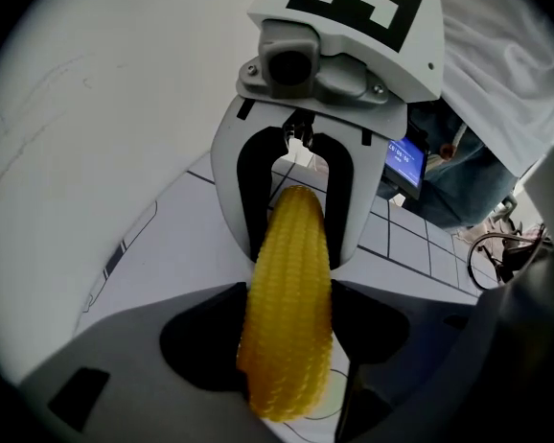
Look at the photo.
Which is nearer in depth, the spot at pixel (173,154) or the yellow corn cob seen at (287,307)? the yellow corn cob seen at (287,307)
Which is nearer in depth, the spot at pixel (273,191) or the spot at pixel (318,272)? the spot at pixel (318,272)
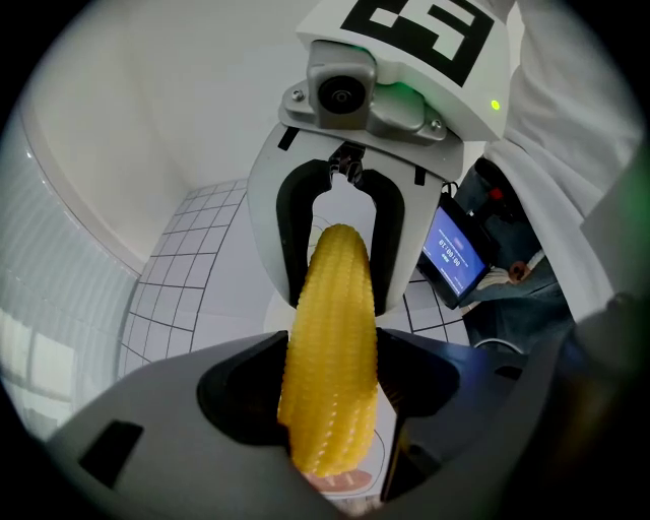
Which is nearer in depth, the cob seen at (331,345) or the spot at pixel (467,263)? the cob seen at (331,345)
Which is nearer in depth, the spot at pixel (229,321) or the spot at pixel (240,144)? the spot at pixel (229,321)
